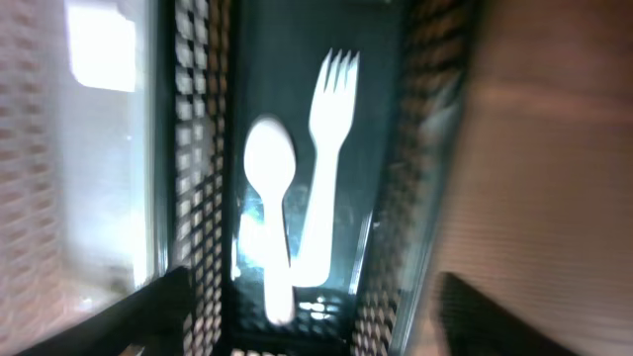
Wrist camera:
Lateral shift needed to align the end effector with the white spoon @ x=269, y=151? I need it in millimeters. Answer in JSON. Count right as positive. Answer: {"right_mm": -30}
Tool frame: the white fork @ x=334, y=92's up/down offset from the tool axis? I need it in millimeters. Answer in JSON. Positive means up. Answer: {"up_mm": 35}
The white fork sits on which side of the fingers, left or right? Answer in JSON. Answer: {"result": "right"}
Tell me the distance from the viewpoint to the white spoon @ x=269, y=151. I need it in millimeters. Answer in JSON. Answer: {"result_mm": 214}
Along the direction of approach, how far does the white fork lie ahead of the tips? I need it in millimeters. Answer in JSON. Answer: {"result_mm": 137}
